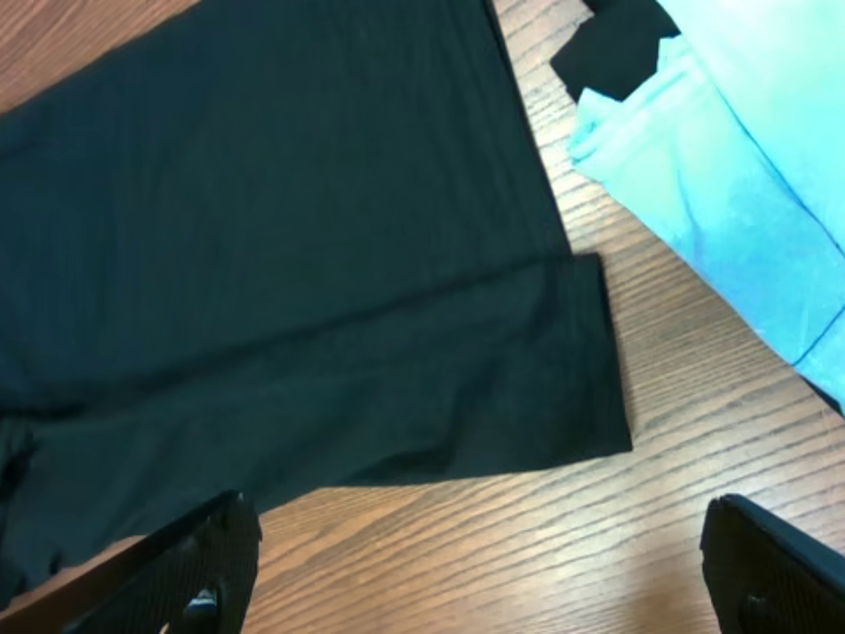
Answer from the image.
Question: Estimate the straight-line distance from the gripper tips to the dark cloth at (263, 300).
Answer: Roughly 30.1 cm.

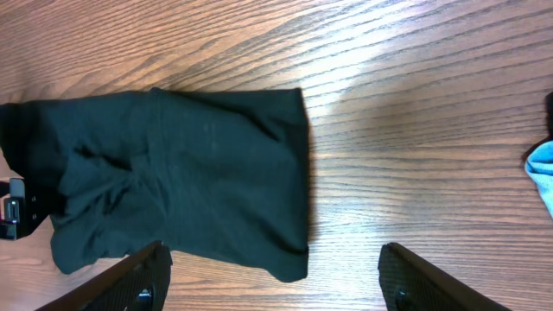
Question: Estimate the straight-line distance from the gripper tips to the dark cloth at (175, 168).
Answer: Roughly 23.2 cm.

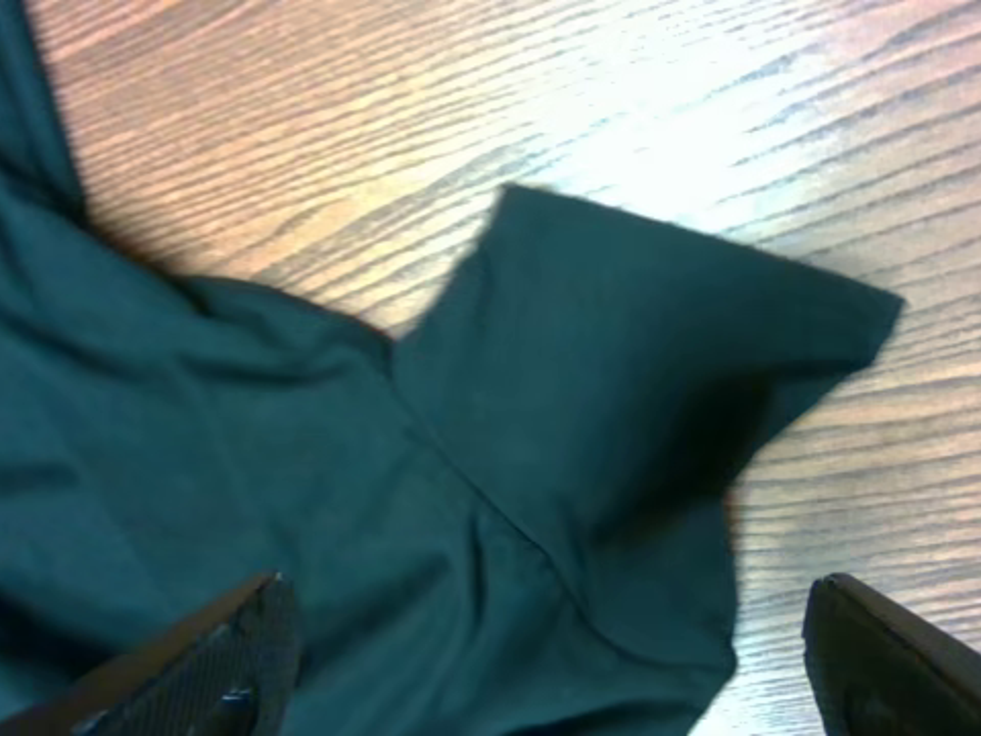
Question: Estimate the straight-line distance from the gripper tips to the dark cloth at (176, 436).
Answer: Roughly 27.1 cm.

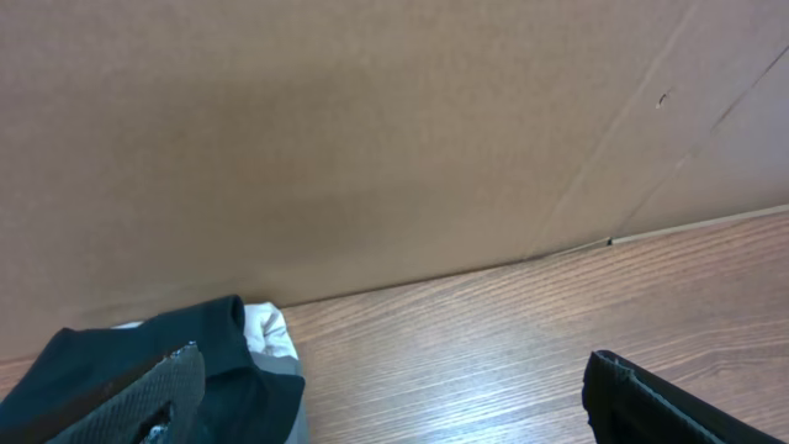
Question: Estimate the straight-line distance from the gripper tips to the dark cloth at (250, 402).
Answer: Roughly 23.6 cm.

